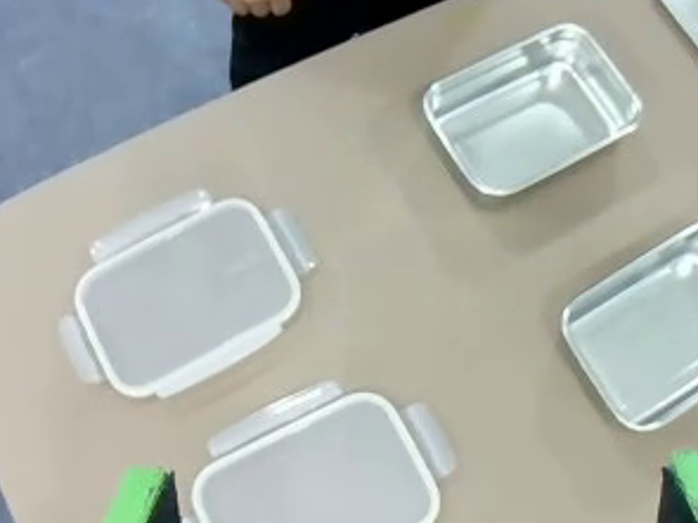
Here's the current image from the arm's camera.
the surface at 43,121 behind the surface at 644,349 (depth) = 111.4cm
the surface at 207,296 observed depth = 75.2cm
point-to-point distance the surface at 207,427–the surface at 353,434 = 12.5cm
